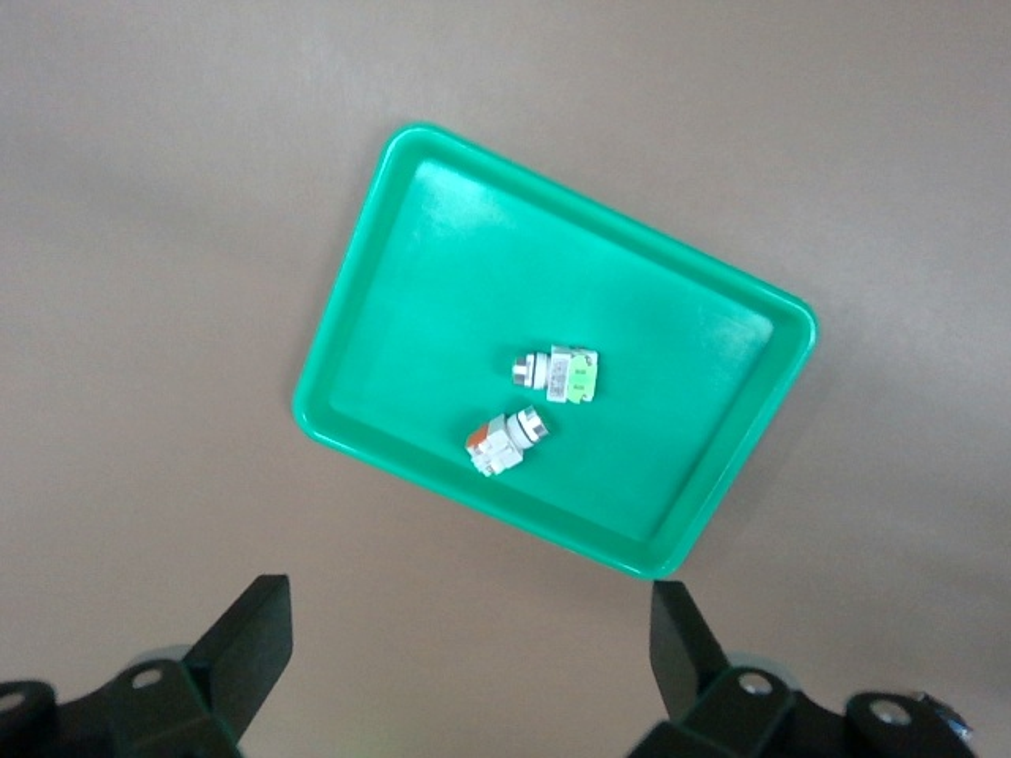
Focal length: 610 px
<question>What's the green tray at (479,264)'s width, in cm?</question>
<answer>33.5</answer>
